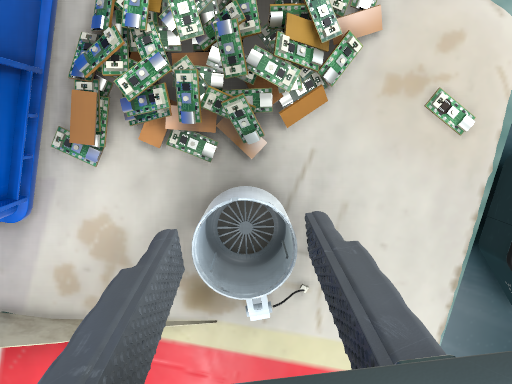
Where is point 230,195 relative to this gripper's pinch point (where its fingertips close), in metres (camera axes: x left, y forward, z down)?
(0.007, 0.001, -0.024)

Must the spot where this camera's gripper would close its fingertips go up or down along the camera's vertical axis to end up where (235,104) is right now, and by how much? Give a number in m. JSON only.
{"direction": "up", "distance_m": 0.074}

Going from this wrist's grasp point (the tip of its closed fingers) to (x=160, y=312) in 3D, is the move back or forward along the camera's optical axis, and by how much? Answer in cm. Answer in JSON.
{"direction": "back", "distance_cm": 5.2}

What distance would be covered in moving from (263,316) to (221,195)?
73 millimetres

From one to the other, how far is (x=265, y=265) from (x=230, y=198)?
0.201 ft

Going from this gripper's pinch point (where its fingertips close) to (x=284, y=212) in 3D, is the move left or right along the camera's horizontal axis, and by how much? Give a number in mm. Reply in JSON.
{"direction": "right", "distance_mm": 22}

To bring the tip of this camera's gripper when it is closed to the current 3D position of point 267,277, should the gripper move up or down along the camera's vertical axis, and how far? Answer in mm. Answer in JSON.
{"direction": "down", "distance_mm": 22}

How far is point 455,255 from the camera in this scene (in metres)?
0.250

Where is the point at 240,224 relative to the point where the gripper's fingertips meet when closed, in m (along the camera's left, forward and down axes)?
(0.003, 0.035, -0.006)

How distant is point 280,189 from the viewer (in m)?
0.242

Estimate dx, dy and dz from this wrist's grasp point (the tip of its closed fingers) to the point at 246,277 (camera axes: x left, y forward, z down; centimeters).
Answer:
(-0.1, 2.1, 2.4)

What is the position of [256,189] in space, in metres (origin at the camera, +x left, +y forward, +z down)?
(0.000, 0.226, -0.001)

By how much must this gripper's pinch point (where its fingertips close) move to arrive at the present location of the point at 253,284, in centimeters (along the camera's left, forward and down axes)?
(-0.5, 1.0, 2.5)

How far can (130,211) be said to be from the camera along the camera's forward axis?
243 millimetres

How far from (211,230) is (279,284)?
0.205 feet

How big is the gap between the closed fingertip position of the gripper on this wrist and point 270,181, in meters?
0.050

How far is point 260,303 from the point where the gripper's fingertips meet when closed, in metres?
0.042

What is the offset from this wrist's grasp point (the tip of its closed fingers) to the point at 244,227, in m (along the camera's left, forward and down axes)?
(0.001, 0.036, -0.004)

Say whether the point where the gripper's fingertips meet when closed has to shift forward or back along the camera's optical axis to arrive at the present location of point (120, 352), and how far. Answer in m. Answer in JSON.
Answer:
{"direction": "back", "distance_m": 0.095}

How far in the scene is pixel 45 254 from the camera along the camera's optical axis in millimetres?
247
